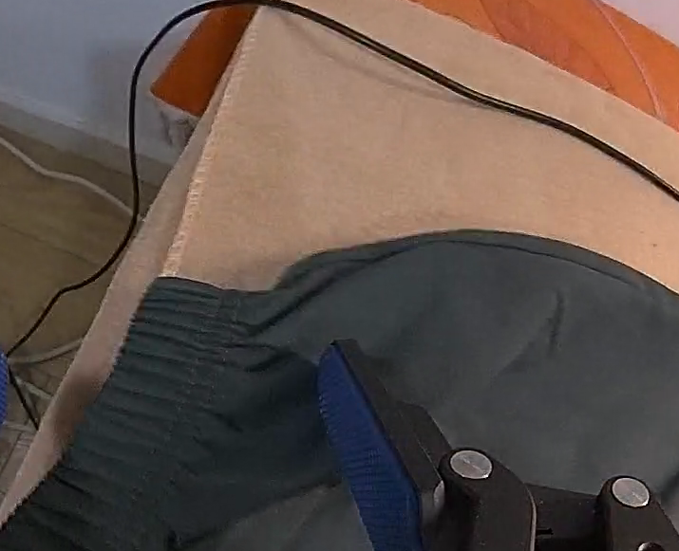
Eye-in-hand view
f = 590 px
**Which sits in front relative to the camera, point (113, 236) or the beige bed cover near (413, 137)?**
beige bed cover near (413, 137)

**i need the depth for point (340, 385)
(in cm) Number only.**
10.5

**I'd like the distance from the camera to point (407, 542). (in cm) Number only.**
7.4

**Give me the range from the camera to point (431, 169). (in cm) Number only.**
17.5

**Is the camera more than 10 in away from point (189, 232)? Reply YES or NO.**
NO.

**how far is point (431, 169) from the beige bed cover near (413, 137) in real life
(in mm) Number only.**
12

